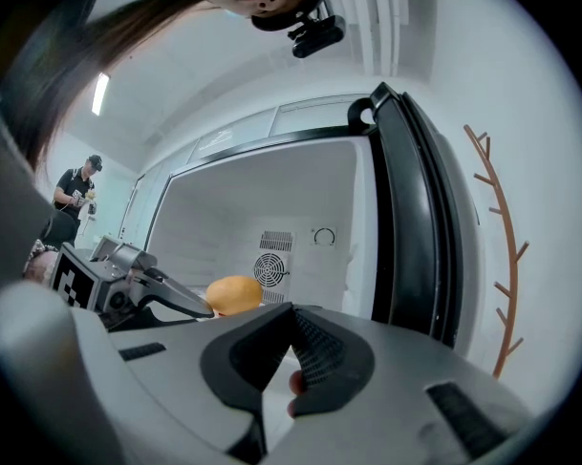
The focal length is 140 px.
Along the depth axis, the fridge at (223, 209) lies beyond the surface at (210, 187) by 10.6 cm.
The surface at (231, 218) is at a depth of 40.8 cm.
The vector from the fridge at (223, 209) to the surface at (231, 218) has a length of 5.2 cm.
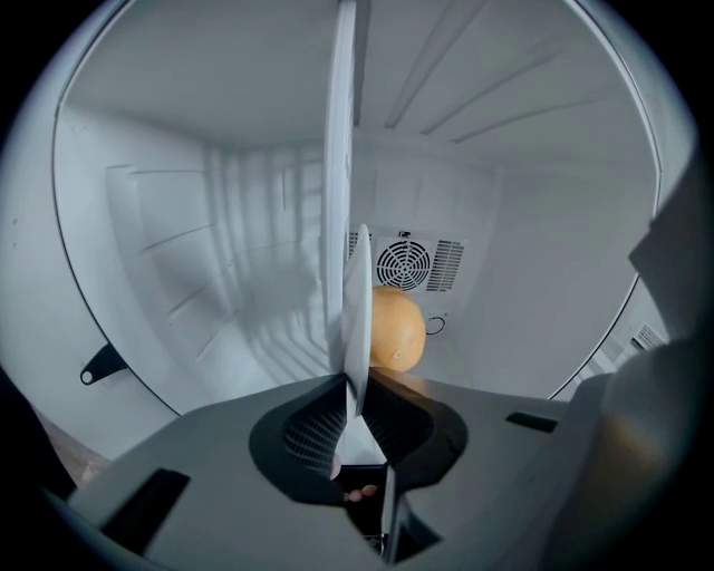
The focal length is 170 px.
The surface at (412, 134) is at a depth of 14.3 cm.
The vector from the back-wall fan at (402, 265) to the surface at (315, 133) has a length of 20.2 cm.
